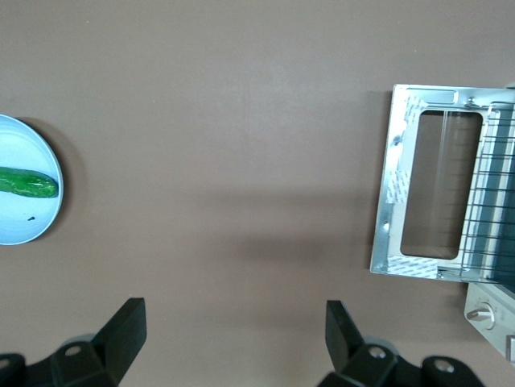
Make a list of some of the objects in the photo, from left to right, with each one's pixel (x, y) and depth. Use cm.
light blue plate: [22, 219], 56.3 cm
green cucumber: [26, 183], 52.6 cm
white toaster oven: [447, 204], 50.7 cm

